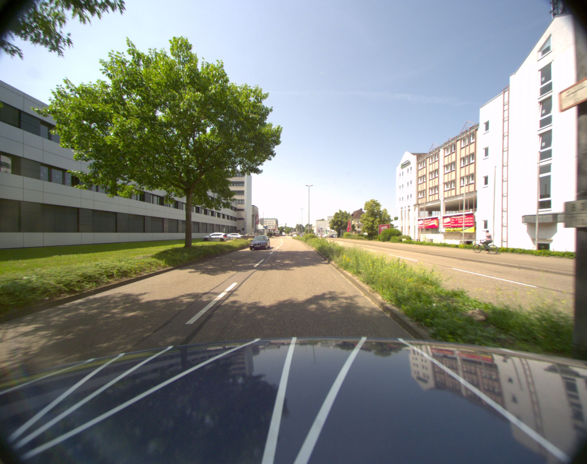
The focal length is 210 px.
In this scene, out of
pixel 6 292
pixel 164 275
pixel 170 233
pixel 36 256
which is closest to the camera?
pixel 6 292

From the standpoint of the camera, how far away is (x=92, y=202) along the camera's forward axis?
19.6 metres

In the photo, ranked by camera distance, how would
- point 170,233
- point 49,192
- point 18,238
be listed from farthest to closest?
point 170,233 > point 49,192 > point 18,238

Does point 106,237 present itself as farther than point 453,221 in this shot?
No

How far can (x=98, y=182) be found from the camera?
475 inches

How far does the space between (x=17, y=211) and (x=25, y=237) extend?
188cm

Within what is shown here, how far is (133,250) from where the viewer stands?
16.4 metres

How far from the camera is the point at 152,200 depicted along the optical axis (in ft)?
93.9

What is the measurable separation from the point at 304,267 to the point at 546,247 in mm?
27445

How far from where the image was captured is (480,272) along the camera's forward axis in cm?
923

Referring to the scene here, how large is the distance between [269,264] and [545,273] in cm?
1233

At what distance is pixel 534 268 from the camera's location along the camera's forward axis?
978 cm

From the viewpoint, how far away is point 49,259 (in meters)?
10.6

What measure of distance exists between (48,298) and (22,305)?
21.4 inches

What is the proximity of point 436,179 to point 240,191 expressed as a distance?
58.8 m

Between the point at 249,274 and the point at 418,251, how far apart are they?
16.9m

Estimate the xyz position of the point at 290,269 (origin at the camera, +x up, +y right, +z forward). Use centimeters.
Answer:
(-160, -17, 945)

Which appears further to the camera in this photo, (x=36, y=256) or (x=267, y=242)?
(x=267, y=242)

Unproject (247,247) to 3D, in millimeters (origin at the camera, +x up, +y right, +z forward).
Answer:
(-1477, -5368, 23310)

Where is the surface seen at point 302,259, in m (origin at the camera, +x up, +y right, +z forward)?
(-1.55, 0.48, 12.92)

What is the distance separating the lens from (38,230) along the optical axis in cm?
1555

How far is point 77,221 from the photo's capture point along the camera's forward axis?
60.5ft

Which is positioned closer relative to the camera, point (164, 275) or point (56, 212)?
point (164, 275)
